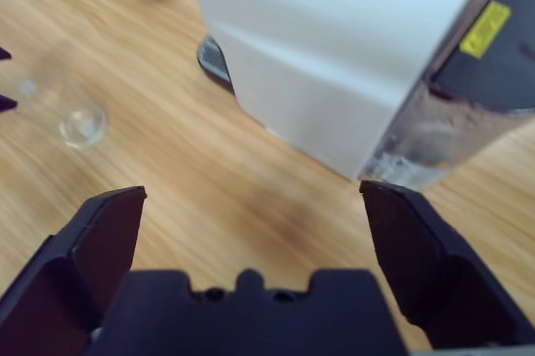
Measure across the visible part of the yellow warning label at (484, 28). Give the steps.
Physical span ≈ 1.5 cm
Endpoints: (475, 22), (496, 36)
Apparent span = √((496 − 475)² + (36 − 22)²) = 25 px
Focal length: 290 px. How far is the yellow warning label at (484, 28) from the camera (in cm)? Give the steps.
Distance from the camera = focal length × physical span ÷ apparent span = 290 × 1.5 ÷ 25 = 17.4 cm
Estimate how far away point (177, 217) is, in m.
0.344
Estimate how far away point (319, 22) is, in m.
0.181
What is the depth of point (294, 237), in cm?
31.9
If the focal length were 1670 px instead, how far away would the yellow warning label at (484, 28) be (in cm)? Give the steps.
Distance from the camera = focal length × physical span ÷ apparent span = 1670 × 1.5 ÷ 25 = 100.2 cm
